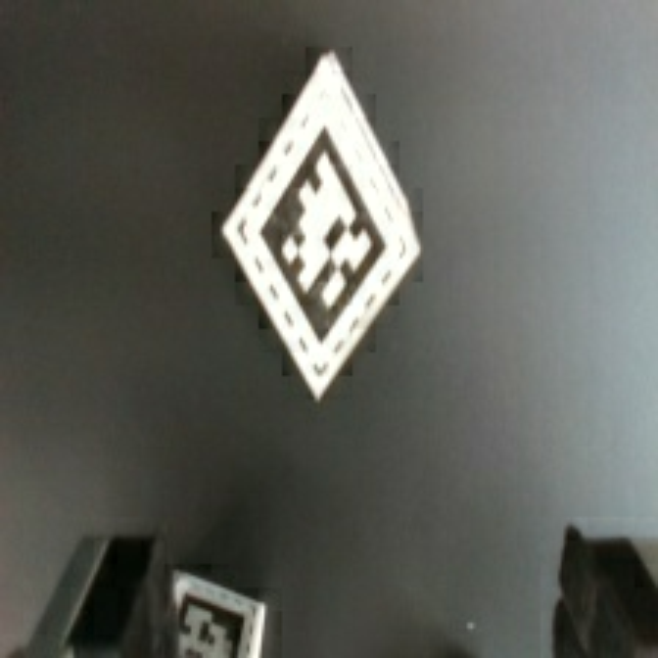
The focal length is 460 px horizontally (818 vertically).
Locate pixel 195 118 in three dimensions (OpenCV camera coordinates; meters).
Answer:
(-0.038, -0.032, 0.127)

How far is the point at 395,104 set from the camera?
0.124 metres

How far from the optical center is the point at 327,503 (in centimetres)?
14.7

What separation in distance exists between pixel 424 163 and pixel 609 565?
0.237ft

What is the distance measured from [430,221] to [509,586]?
72 millimetres

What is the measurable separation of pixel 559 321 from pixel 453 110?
4.6 cm

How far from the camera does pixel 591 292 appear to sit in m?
0.130

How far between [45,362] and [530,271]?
14.5 cm

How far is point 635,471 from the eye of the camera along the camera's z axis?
0.455ft

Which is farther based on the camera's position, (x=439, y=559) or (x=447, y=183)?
(x=439, y=559)

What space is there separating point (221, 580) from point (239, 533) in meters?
0.012

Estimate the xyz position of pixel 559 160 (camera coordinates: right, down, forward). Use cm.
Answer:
(6.0, -2.5, 12.4)

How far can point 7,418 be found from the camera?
147 millimetres

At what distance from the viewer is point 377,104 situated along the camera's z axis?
124mm

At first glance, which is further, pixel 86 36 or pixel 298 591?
pixel 298 591

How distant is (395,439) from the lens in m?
0.141

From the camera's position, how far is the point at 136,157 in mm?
130

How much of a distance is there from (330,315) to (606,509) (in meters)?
0.097

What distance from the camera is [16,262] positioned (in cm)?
13.8

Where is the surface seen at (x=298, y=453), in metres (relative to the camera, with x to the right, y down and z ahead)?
(-0.011, 0.023, 0.144)
